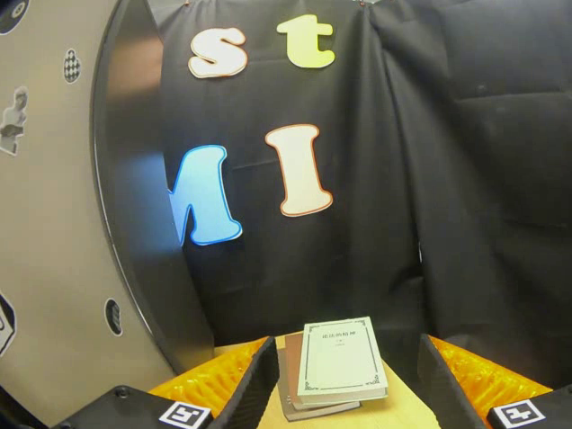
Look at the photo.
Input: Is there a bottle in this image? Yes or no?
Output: No.
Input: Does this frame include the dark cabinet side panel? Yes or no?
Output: Yes.
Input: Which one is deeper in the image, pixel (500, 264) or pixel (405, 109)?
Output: pixel (405, 109)
